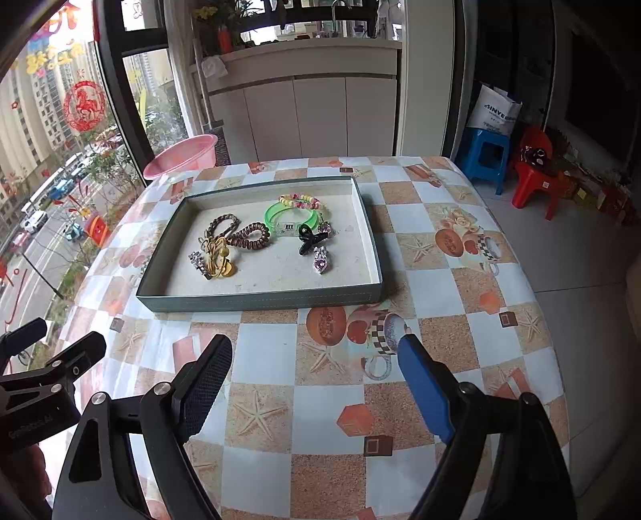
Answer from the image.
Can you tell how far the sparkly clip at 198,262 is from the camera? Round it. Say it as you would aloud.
thirty centimetres

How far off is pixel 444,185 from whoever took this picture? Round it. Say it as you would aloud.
thirty-nine centimetres

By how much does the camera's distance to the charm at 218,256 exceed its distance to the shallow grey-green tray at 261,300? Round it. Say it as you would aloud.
seven centimetres

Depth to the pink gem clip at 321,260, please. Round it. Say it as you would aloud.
twenty-nine centimetres

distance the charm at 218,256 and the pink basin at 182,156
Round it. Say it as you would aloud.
one hundred eleven centimetres

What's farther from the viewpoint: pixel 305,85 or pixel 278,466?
pixel 305,85

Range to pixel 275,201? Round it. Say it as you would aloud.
thirty-nine centimetres

